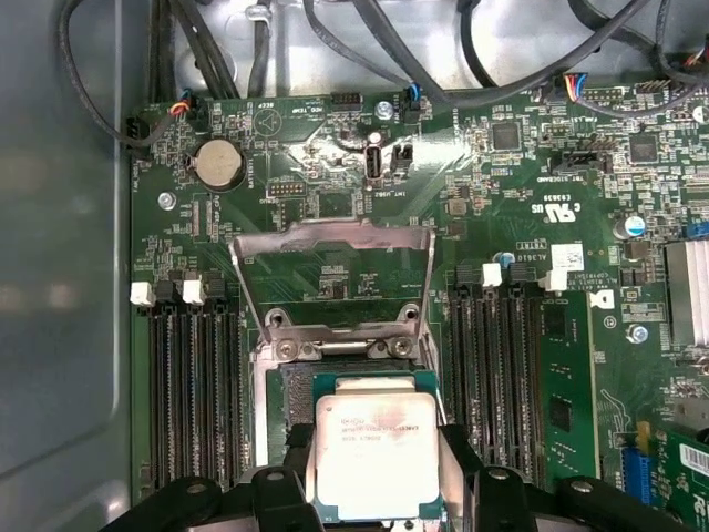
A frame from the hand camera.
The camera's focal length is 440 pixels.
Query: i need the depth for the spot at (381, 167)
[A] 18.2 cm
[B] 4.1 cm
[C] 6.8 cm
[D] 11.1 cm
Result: A
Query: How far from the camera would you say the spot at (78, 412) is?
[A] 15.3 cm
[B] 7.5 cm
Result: A
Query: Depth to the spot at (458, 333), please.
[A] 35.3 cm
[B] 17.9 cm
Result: B
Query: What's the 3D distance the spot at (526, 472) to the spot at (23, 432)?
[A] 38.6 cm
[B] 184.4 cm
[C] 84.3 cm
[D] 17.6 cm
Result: D
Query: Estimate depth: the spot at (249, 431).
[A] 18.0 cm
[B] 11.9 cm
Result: A
